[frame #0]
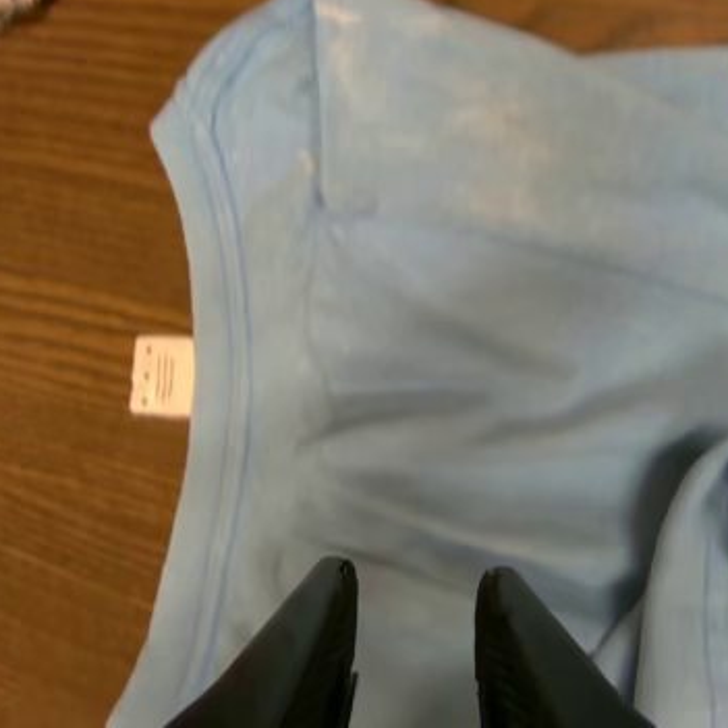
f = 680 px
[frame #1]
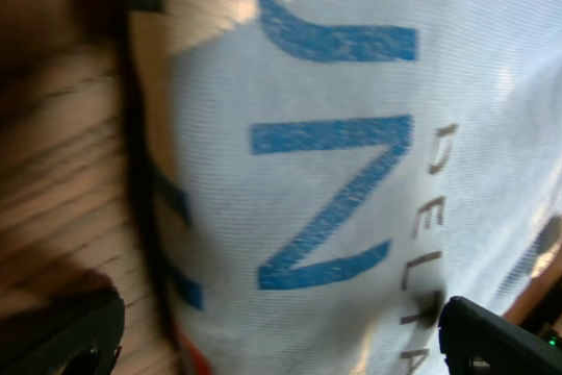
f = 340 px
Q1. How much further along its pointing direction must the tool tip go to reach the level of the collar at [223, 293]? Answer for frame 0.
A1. 135 mm

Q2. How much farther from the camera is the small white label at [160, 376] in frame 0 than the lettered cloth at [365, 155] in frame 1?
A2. 164 mm

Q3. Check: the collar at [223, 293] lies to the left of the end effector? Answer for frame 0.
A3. yes

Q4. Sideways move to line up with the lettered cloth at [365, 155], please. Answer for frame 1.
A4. 16 mm right

